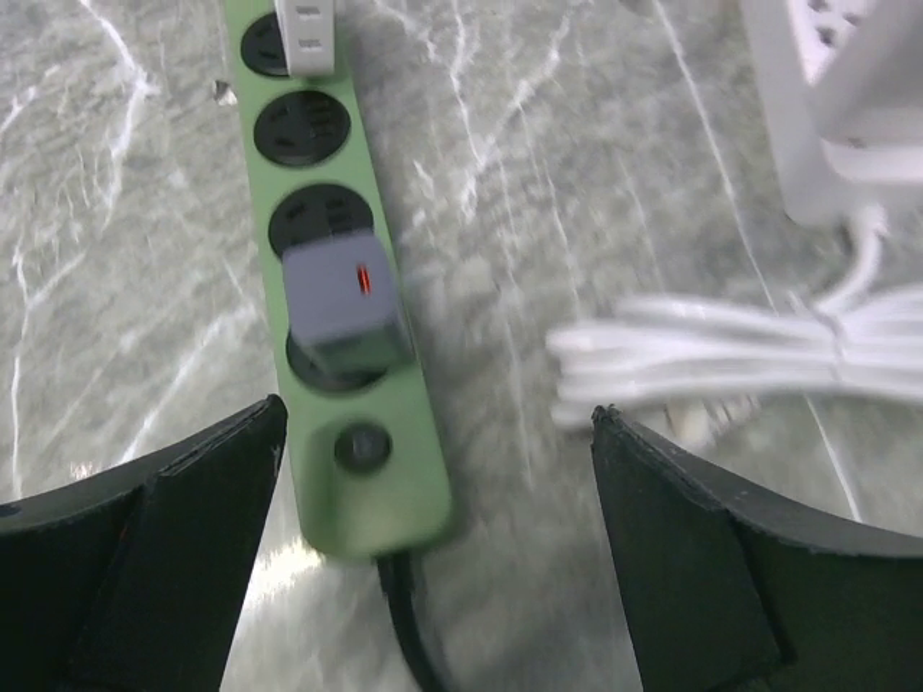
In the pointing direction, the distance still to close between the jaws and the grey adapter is 1.6 cm.
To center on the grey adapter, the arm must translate left.
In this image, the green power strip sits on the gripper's left.
